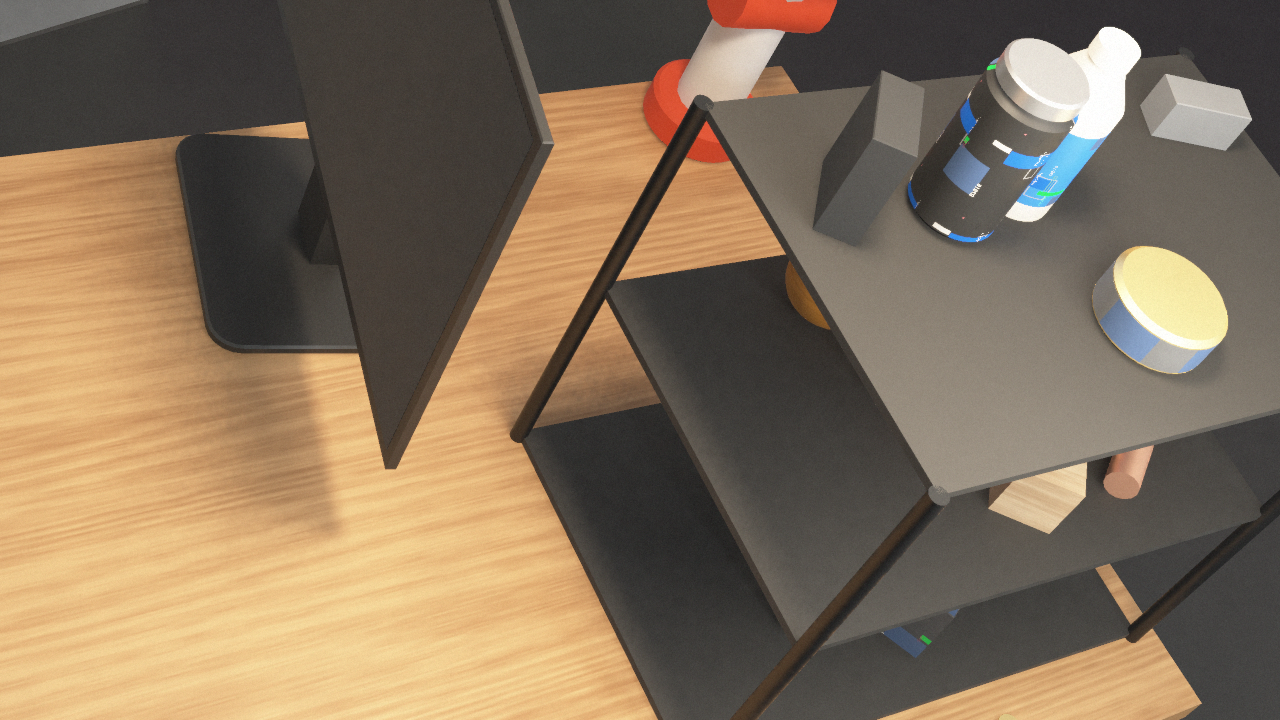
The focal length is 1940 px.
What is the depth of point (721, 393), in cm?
136.9
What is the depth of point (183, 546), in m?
1.36
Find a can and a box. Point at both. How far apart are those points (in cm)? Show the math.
Can: pixel (1159, 309), depth ≈ 124.2 cm
Box: pixel (869, 158), depth ≈ 116.8 cm
Offset in the image plane ≈ 21.4 cm
Depth offset = 124.2 - 116.8 = 7.4 cm
Straight-line distance = sqrt(offset in the image plane^2 + depth offset^2) = sqrt(21.4^2 + 7.4^2) = 22.6 cm
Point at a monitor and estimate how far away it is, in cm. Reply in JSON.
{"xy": [379, 187], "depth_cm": 136.3}
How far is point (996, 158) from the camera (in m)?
1.20
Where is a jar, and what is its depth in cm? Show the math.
Pixel: (999, 140)
Edges: (931, 228), (1064, 51)
Size in pixels = sqrt((1064 - 931)^2 + (228 - 51)^2) = 221 px
True size ≈ 14.0 cm
Distance from the camera = focal length * true size / size in pixels = 1940 * 14.0 / 221 = 122.9 cm
